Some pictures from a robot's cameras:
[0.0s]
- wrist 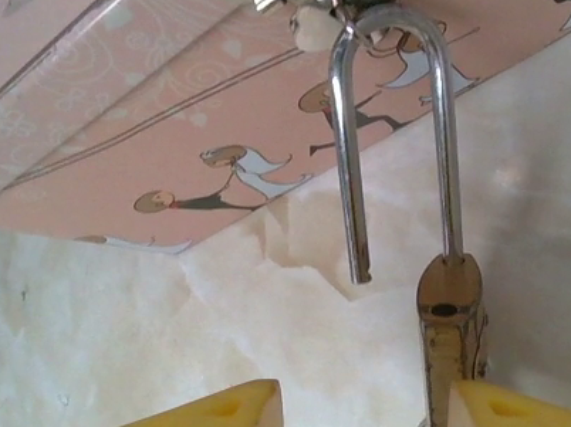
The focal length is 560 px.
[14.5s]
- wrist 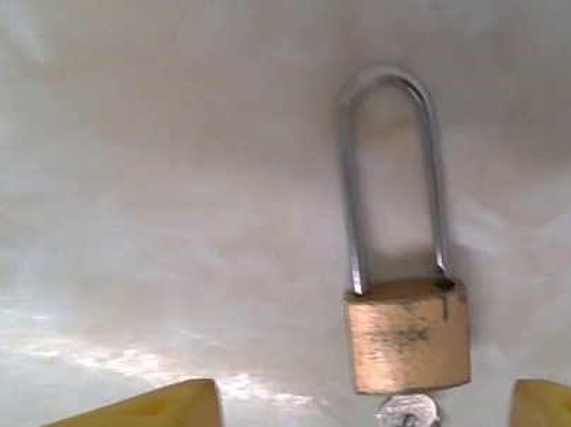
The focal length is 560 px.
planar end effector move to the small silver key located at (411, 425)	Right by 12 millimetres, down by 54 millimetres
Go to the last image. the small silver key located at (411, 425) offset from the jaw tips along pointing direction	42 millimetres
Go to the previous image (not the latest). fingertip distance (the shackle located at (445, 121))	52 millimetres
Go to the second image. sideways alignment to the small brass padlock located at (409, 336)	Right by 10 millimetres
